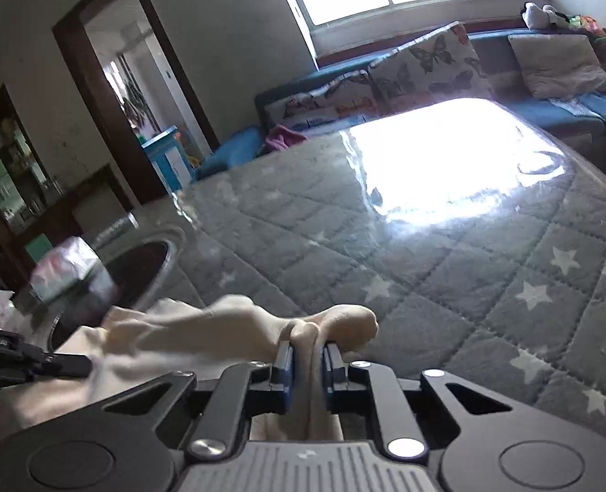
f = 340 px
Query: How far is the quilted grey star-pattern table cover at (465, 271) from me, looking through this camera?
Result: about 22.2cm
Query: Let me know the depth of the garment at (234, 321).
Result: about 20.3cm
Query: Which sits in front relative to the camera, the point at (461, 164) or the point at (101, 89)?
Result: the point at (461, 164)
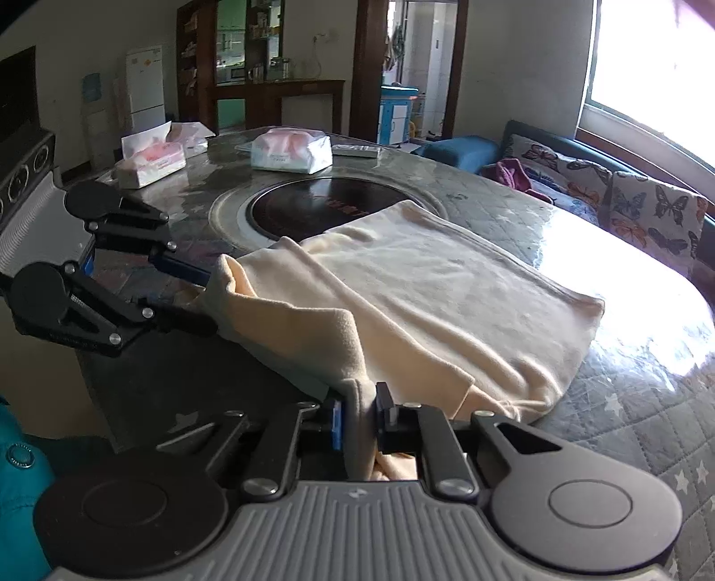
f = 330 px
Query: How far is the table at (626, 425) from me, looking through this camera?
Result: about 18.9cm
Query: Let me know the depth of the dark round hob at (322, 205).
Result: about 43.8cm
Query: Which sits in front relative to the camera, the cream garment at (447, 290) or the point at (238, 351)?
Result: the point at (238, 351)
